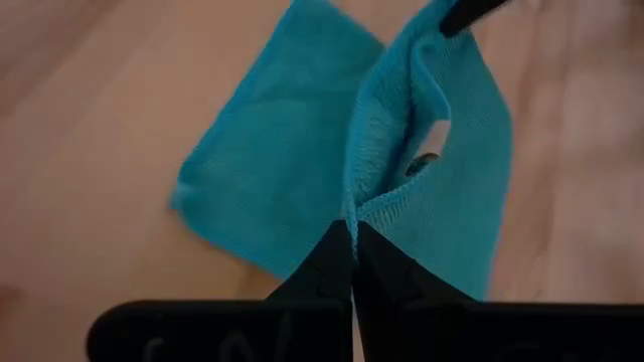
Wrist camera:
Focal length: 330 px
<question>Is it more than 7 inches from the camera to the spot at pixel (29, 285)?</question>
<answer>No</answer>
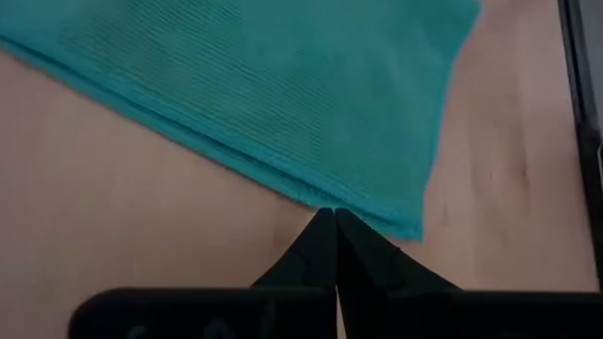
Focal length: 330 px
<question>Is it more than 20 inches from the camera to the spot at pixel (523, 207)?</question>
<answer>No</answer>
